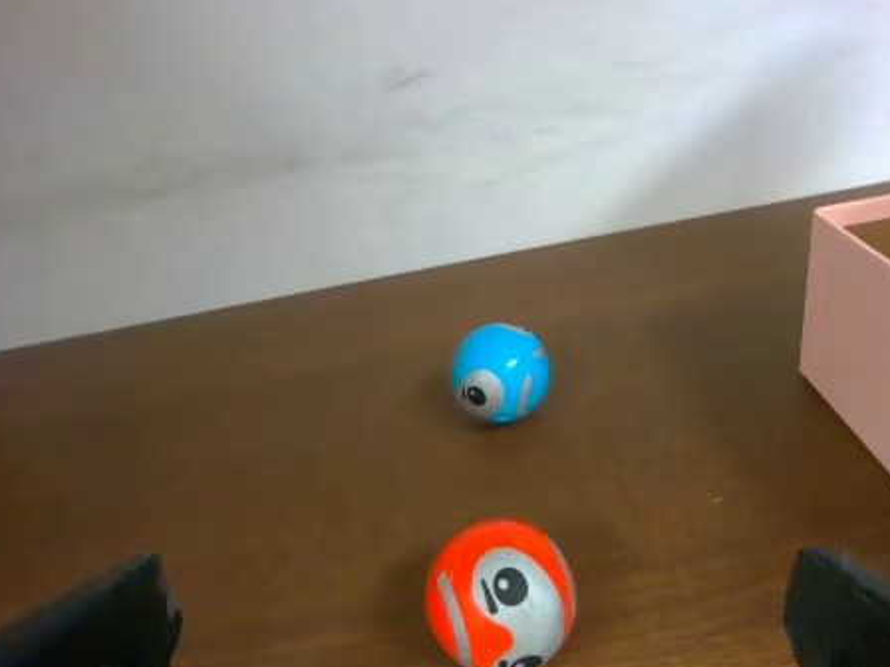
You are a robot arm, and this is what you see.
Q1. Which one's closer to my fingers, the orange ball at (x=499, y=576) or the blue ball at (x=499, y=362)?
A1. The orange ball.

